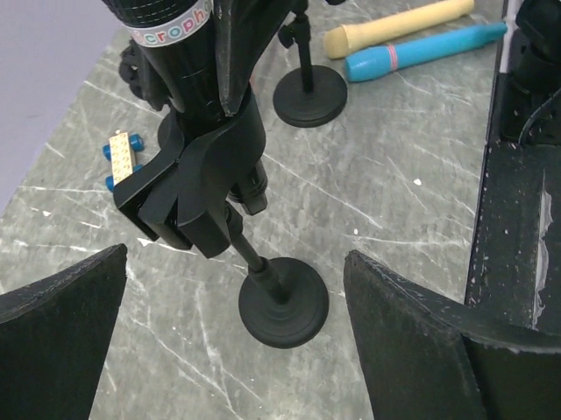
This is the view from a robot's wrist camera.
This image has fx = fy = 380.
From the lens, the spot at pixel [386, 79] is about 23.5 inches away.
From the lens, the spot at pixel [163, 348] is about 18.3 inches away.
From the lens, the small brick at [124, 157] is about 22.6 inches away.
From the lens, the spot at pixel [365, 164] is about 21.2 inches away.
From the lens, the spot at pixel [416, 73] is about 23.3 inches away.
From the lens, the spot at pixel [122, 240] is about 21.4 inches away.
